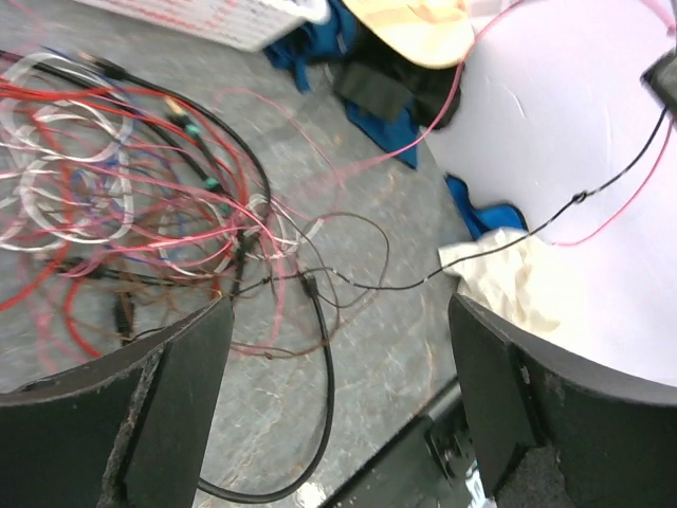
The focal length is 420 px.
- distance from camera to the spot at pixel x=451, y=183: 31.0 inches.
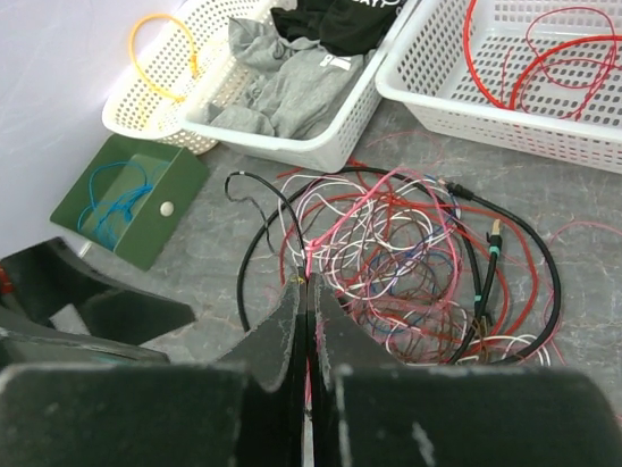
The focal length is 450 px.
- distance from camera to the spot at pixel x=245, y=113: 23.9 inches.
